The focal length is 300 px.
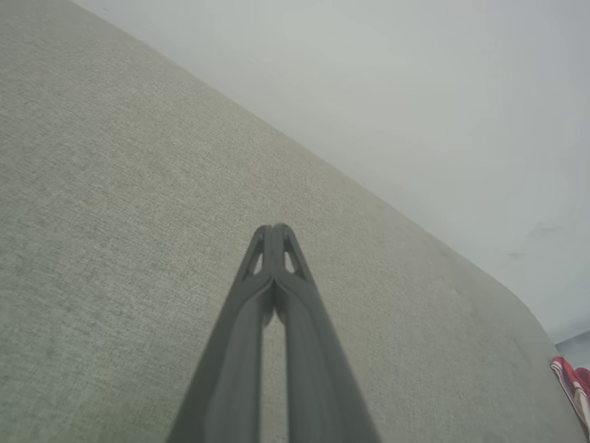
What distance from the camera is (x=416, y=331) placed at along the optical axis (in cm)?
30.9

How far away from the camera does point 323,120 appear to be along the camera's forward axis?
64.7 cm

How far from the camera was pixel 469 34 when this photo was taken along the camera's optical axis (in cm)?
52.2

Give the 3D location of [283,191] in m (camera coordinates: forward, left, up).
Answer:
(0.326, 0.012, 0.033)

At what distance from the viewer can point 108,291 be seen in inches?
6.59

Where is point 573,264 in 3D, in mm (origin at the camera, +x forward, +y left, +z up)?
(831, -778, -122)

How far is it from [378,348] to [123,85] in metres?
0.345

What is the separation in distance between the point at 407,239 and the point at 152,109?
14.51 inches

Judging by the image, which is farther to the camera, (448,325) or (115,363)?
(448,325)

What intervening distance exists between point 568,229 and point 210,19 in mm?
973

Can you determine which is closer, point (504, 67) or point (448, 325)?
point (448, 325)

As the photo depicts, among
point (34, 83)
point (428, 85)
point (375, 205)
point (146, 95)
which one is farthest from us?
point (428, 85)

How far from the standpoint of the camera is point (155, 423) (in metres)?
0.150

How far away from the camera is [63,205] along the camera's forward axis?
0.179 meters

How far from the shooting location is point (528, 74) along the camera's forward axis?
0.552 meters

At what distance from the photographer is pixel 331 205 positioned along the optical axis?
36.9 centimetres

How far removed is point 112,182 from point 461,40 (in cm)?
61.7

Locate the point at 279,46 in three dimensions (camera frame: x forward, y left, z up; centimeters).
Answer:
(56.5, 3.0, 33.7)

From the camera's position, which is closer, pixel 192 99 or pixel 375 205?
pixel 192 99

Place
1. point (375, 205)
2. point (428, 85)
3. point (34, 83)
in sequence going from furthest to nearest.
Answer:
point (428, 85) → point (375, 205) → point (34, 83)

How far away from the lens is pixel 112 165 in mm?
217

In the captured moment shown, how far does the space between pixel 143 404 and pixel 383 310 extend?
0.218 metres

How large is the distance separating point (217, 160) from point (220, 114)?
10.3 cm
